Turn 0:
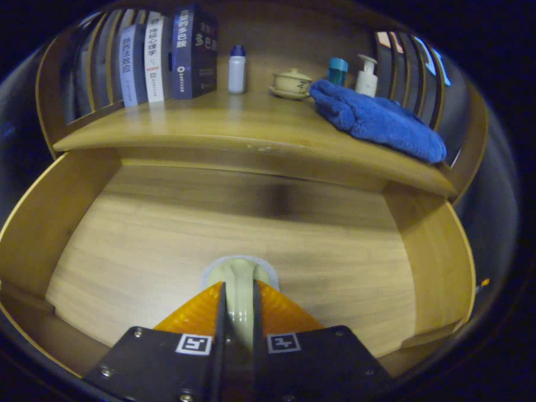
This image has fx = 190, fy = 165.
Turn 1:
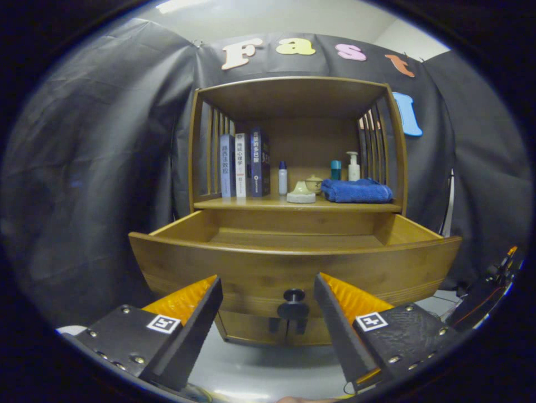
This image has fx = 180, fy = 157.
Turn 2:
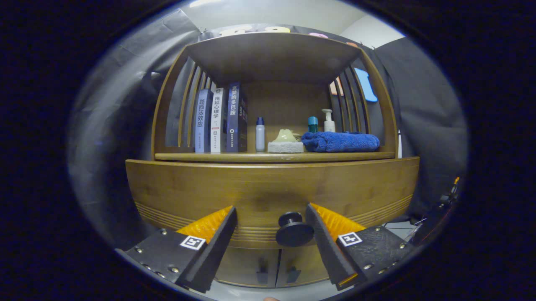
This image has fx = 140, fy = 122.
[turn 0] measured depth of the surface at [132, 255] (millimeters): 169
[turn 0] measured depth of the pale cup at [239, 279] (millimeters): 134
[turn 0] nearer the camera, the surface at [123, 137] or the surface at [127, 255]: surface at [123, 137]
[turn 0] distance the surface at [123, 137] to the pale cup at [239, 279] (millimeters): 188
